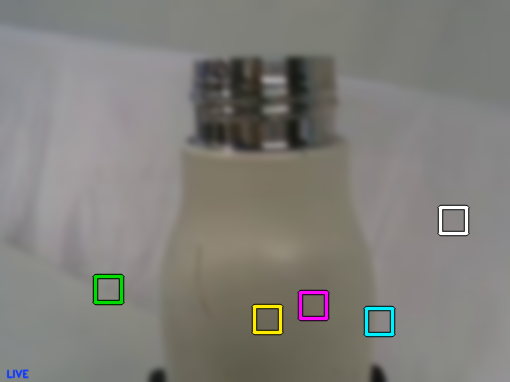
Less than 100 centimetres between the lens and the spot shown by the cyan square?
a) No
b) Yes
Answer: b
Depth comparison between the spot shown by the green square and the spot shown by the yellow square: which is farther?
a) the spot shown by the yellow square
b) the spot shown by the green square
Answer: b
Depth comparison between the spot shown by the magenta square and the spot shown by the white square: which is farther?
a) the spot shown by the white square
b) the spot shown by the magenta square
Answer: a
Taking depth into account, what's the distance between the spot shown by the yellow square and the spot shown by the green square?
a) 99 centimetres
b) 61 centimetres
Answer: b
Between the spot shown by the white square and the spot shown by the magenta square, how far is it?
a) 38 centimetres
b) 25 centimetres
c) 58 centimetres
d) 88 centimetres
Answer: a
